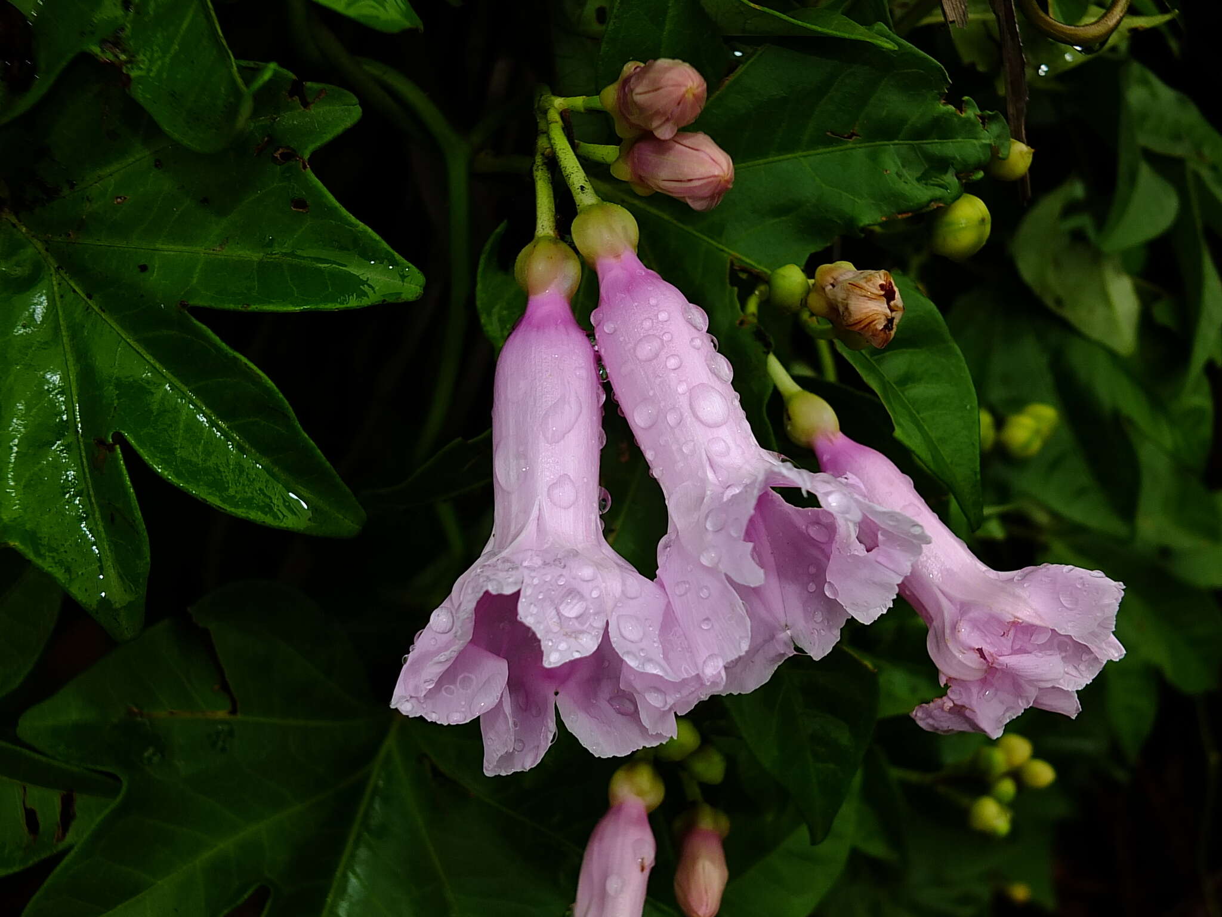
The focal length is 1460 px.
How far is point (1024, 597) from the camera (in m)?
0.176
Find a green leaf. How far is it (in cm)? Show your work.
Position in the image: (824, 151)
Opposite edges: (641, 218), (966, 100)
Apparent span = √((966 - 641)² + (218 - 100)²) = 346 px
Real span ≈ 4.5 cm
Depth = focal length · real span / apparent span = 1460 · 4.5 / 346 = 19.0 cm
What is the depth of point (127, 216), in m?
0.179
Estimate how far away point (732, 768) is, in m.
0.219
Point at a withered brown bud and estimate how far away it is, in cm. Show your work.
Position in the image: (857, 301)
Opposite edges: (815, 279), (898, 322)
Apparent span = √((898 - 815)² + (322 - 279)²) = 93 px
Real span ≈ 1.1 cm
Depth = focal length · real span / apparent span = 1460 · 1.1 / 93 = 17.3 cm
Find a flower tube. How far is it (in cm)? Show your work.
Position in the image: (538, 560)
Opposite edges: (523, 769), (556, 241)
Apparent span = √((556 - 523)² + (769 - 241)²) = 529 px
Real span ≈ 6.2 cm
Depth = focal length · real span / apparent span = 1460 · 6.2 / 529 = 17.1 cm
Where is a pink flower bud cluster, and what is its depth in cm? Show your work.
Position in the image: (661, 137)
Opposite edges: (632, 61), (703, 209)
Apparent span = √((703 - 632)² + (209 - 61)²) = 164 px
Real span ≈ 2.0 cm
Depth = focal length · real span / apparent span = 1460 · 2.0 / 164 = 17.8 cm
